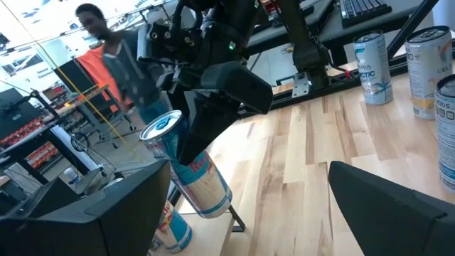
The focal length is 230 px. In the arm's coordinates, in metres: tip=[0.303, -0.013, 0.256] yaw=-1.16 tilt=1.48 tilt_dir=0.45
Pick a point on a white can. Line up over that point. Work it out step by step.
White can: at (443, 94)
Spot straight below the gripper: below the image
Error right in the image ≈ 0.199 m
Error up in the image ≈ 0.149 m
Image right, in the arm's axes = (cos(yaw), sin(yaw)) = (cos(-1.16), sin(-1.16)) = (0.399, -0.917)
Image up, in the arm's axes = (-sin(yaw), cos(yaw)) = (0.917, 0.399)
Move = error right × image right + error up × image up = 0.199 × (0.399, -0.917) + 0.149 × (0.917, 0.399) = (0.216, -0.123) m
Target = tip + move = (0.303, -0.013) + (0.216, -0.123) = (0.519, -0.136) m
Distance to move = √(0.216² + (-0.123)²) = 0.249 m
Already lined up (within 0.02 m)? 0.249 ≥ 0.02, so no
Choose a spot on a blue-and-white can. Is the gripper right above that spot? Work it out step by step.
Blue-and-white can: at (197, 180)
Spot straight below the gripper: below the image
Error right in the image ≈ -0.081 m
Error up in the image ≈ 0.117 m
Image right, in the arm's axes = (cos(yaw), sin(yaw)) = (cos(-1.16), sin(-1.16)) = (0.399, -0.917)
Image up, in the arm's axes = (-sin(yaw), cos(yaw)) = (0.917, 0.399)
Move = error right × image right + error up × image up = -0.081 × (0.399, -0.917) + 0.117 × (0.917, 0.399) = (0.075, 0.121) m
Target = tip + move = (0.303, -0.013) + (0.075, 0.121) = (0.378, 0.108) m
Distance to move = √(0.075² + 0.121²) = 0.142 m
Lined up (within 0.02 m)? 0.142 ≥ 0.02, so no
